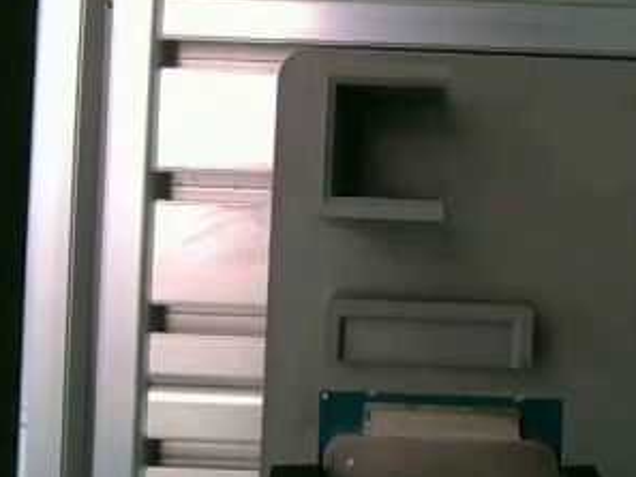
The range from the camera to the spot at pixel (195,93) is 256 mm.
The range from the camera to the spot at pixel (150,99) is 257 mm.
The range from the camera to the spot at pixel (339,422) is 181 mm.
The range from the camera to the spot at pixel (5,35) is 1088 mm.
The range from the camera to the spot at pixel (521,52) is 248 mm.
The range from the camera to the spot at pixel (397,475) is 158 mm.
